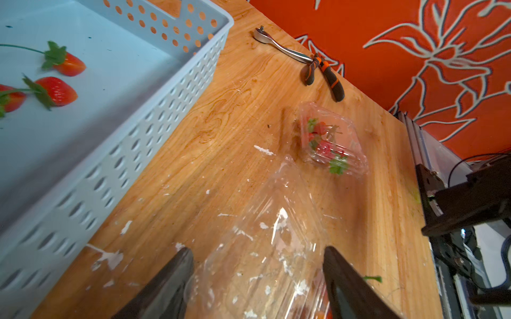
Seen from the wrist camera, the closed container at (329,140) is offset from the fingertips by 0.093m to the right.
Only counting the approach direction, the closed container at (329,140) is forward of the fingertip plane by 0.154m.
